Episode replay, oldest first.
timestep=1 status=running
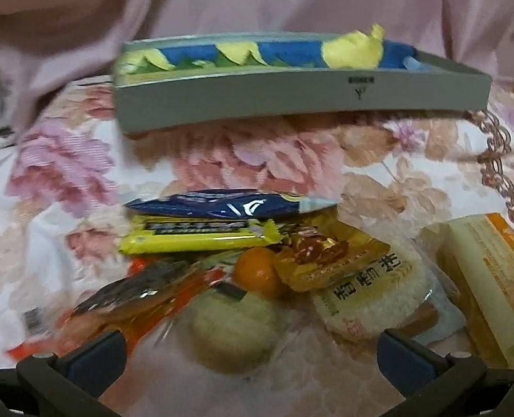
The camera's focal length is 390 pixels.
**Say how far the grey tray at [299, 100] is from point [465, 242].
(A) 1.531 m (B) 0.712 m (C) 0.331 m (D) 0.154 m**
(D)

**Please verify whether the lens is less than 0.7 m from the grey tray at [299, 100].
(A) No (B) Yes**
(B)

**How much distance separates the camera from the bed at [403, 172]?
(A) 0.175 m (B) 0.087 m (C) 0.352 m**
(C)

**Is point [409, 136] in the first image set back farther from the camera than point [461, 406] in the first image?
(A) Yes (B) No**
(A)

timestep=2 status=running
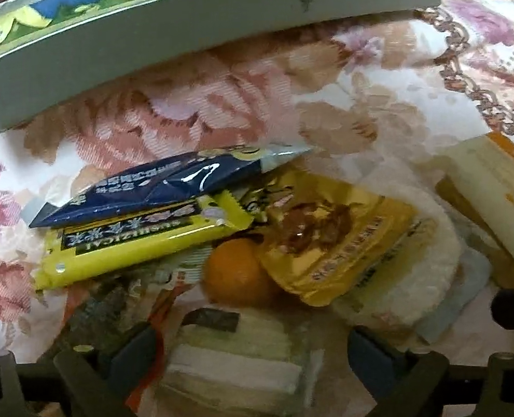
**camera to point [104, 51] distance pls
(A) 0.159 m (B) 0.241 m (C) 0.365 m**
(A)

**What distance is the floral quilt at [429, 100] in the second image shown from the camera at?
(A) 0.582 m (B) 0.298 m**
(B)

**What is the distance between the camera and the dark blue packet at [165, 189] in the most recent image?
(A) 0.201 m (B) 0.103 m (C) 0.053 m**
(A)

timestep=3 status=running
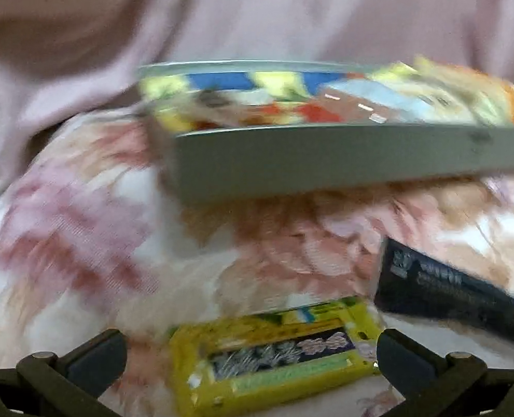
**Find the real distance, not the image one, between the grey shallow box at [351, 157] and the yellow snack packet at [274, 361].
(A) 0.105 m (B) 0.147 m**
(A)

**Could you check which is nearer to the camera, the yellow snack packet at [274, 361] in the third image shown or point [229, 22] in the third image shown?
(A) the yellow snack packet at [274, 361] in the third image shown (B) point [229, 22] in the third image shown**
(A)

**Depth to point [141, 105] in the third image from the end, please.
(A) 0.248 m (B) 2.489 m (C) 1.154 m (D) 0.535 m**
(A)

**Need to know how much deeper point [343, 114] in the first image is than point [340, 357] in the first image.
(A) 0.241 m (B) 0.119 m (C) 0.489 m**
(B)

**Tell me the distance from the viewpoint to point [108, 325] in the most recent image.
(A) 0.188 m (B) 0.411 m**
(A)

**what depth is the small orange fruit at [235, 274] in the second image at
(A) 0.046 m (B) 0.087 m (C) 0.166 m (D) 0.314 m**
(C)

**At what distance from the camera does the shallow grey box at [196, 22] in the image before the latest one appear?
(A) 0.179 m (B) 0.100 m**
(A)

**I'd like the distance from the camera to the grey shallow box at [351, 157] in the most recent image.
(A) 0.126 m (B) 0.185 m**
(B)

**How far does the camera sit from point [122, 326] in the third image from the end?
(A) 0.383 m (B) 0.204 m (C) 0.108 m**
(B)

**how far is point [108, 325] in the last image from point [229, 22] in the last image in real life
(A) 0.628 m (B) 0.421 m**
(B)

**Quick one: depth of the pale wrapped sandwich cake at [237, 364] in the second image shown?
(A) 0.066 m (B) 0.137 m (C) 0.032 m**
(B)

